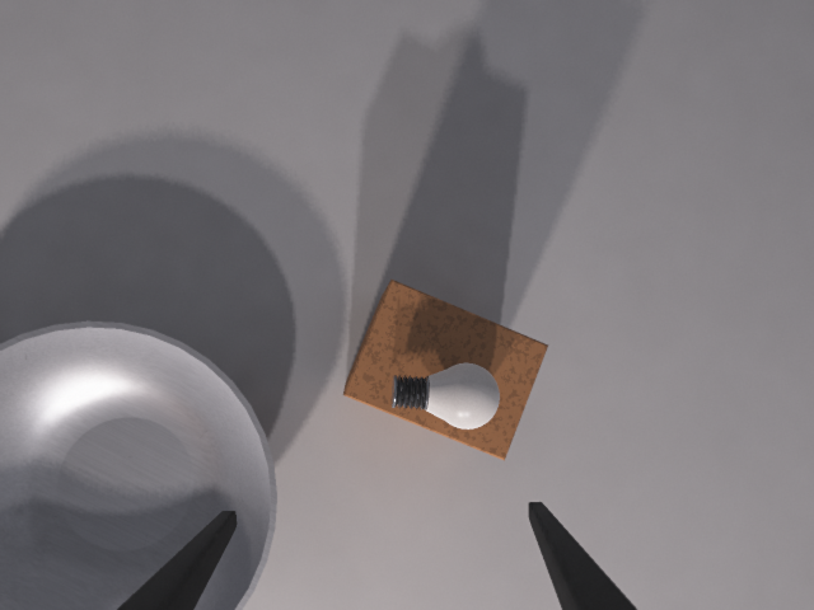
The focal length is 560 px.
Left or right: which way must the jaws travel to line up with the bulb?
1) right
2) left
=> 1
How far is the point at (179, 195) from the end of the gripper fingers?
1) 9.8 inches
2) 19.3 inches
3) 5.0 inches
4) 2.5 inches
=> 1
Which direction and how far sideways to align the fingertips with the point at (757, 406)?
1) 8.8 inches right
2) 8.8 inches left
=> 1
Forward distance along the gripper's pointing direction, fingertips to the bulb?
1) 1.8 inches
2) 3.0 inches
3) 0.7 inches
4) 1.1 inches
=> 2
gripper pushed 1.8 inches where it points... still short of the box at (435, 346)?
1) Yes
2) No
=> 1
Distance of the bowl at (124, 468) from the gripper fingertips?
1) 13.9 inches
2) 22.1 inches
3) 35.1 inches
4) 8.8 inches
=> 4
